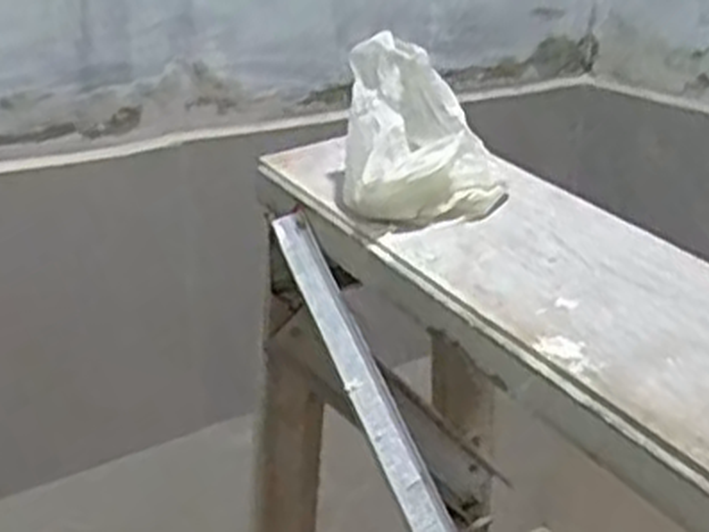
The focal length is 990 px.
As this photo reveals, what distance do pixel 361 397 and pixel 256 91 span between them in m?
0.730

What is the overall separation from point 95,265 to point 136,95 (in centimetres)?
25.8

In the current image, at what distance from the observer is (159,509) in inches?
62.31

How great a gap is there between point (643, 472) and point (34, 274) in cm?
103.2

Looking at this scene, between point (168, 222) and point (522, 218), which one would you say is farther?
point (168, 222)

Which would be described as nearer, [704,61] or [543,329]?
[543,329]

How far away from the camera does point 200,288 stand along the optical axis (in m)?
1.501

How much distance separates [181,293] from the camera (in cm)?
149.6

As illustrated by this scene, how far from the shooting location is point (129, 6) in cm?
131.1

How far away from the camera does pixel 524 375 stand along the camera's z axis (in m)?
0.695

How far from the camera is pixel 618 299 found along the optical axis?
755 mm

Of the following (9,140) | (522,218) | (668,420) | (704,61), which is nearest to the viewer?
(668,420)

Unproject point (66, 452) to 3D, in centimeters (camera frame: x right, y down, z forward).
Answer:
(-43.2, 28.1, 151.1)

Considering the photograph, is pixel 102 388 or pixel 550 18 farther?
pixel 550 18

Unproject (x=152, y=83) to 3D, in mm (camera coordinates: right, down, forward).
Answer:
(-274, -249, 1363)

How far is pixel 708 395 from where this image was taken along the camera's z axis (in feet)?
2.115

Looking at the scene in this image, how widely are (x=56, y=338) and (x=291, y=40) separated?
55.8cm

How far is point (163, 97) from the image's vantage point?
4.529 ft

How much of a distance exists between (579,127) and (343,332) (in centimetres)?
104.3

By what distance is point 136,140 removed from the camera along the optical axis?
1.380 m

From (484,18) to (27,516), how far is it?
1087mm

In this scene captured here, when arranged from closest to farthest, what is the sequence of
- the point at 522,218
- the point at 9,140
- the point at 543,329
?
1. the point at 543,329
2. the point at 522,218
3. the point at 9,140

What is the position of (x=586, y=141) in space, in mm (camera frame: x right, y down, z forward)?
(421, -225, 1793)
